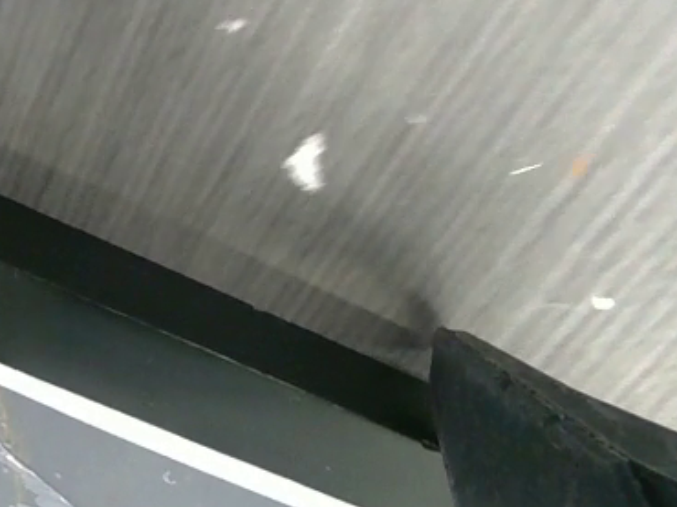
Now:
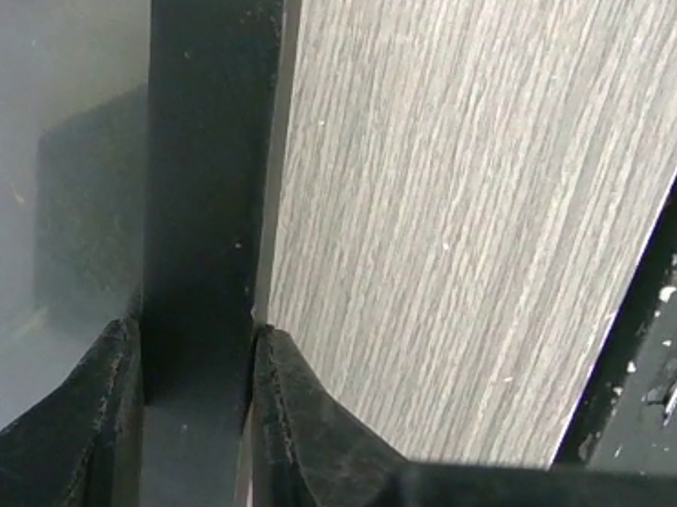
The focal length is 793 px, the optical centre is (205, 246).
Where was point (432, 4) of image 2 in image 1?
out of view
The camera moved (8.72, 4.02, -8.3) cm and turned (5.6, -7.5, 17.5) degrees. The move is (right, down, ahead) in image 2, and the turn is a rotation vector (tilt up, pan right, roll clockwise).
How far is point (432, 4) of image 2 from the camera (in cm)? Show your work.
In image 1: out of view, so can't triangulate
Depth by eye ~ 20.7 cm
